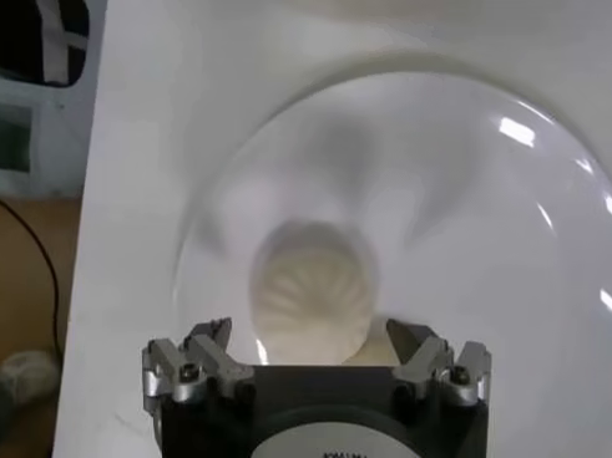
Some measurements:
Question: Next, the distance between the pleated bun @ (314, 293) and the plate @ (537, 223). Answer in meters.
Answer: 0.172 m

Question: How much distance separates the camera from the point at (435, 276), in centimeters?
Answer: 28.9 cm

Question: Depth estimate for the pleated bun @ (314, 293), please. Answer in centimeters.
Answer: 23.6 cm

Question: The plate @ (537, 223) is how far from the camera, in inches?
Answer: 11.4 in

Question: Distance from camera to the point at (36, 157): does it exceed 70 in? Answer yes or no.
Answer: no

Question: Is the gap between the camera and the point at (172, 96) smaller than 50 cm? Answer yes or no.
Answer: yes

